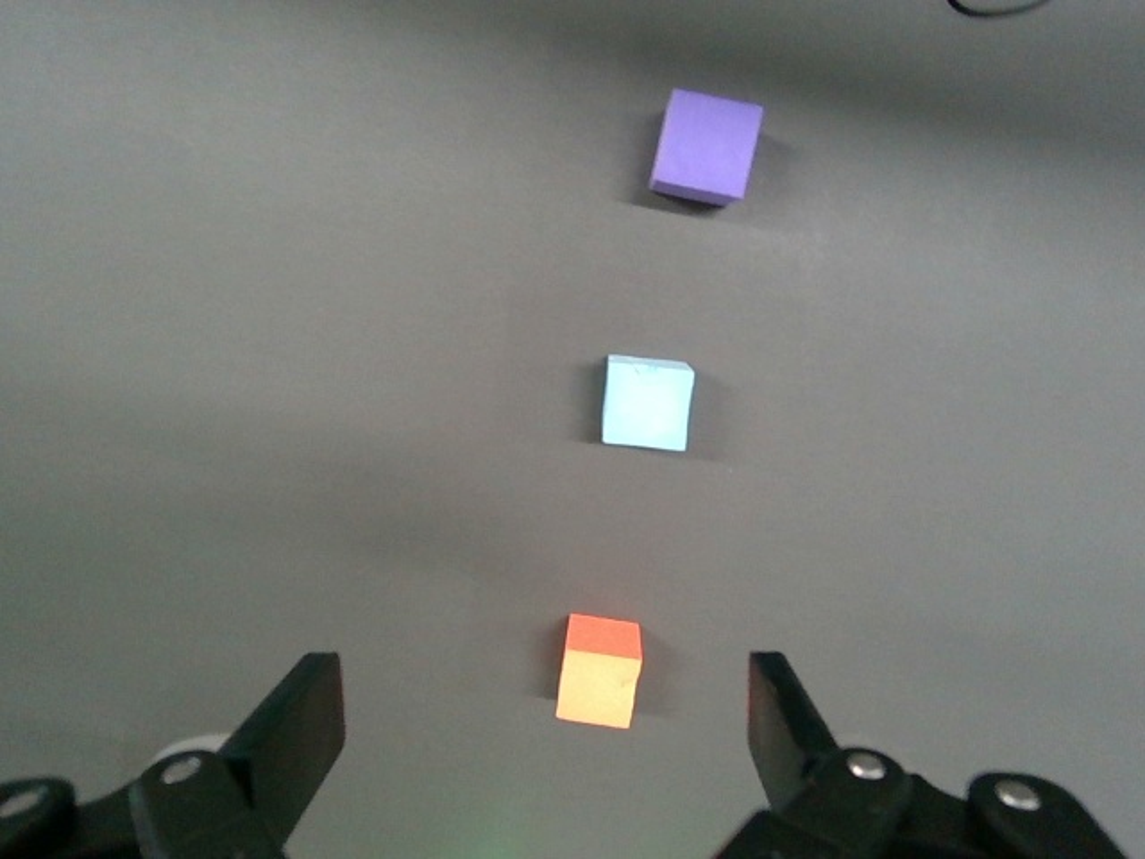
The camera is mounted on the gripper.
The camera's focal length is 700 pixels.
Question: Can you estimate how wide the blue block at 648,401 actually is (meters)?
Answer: around 0.062 meters

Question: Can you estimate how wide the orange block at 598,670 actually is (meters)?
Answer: around 0.064 meters

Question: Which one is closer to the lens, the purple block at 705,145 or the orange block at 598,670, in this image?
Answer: the purple block

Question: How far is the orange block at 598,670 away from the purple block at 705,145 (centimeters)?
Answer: around 39.7 centimeters

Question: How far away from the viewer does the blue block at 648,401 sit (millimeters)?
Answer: around 501 millimeters

